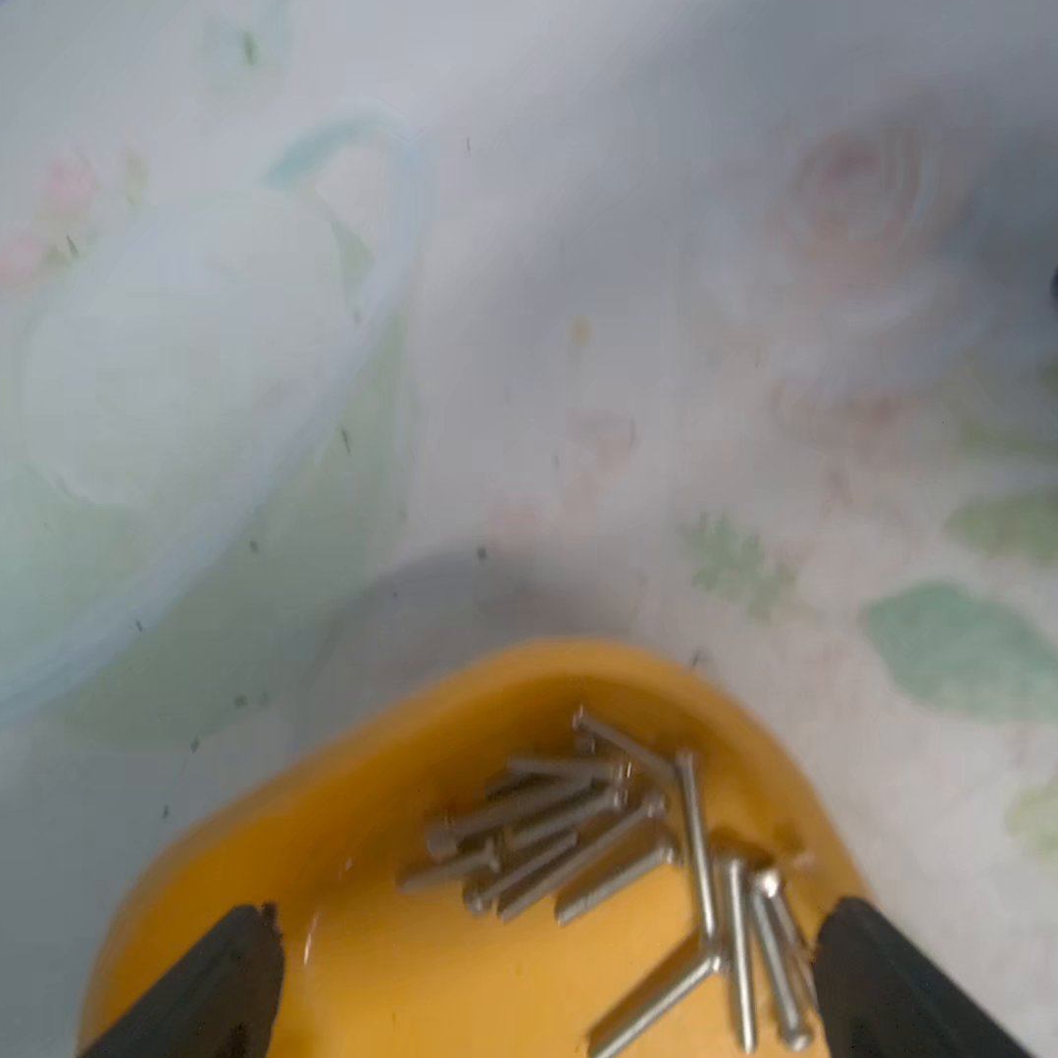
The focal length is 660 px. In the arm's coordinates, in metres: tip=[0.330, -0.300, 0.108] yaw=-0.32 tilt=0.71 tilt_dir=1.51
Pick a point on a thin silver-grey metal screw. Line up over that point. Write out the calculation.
Thin silver-grey metal screw: pixel (576, 901)
Spot straight below the gripper: (616, 806)
Error right in the picture ≈ -0.011 m
Error up in the picture ≈ -0.024 m
Picture right, in the arm's axes = (cos(yaw), sin(yaw)) = (cos(-0.32), sin(-0.32)) = (0.949, -0.315)
Picture up, in the arm's axes = (-sin(yaw), cos(yaw)) = (0.315, 0.949)
Move = error right × picture right + error up × picture up = -0.011 × (0.949, -0.315) + (-0.024) × (0.315, 0.949) = (-0.018, -0.019) m
Target = tip + move = (0.330, -0.300) + (-0.018, -0.019) = (0.312, -0.319) m
Length of the move = √((-0.018)² + (-0.019)²) = 0.026 m
Lined up before moving (within 0.02 m)? 0.026 ≥ 0.02, so no
